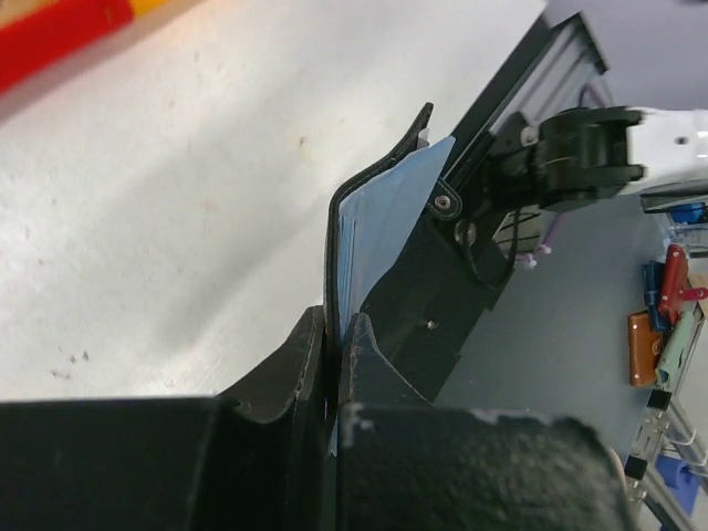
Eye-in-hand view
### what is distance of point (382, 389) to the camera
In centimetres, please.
Roughly 8.1 centimetres

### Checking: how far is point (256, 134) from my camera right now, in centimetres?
Roughly 35.0 centimetres

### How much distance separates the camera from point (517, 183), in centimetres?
Roughly 44.2 centimetres

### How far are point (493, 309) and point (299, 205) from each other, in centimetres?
Roughly 25.9 centimetres

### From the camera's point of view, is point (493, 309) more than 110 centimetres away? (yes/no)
No

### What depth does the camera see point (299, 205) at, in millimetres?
Roughly 369 millimetres

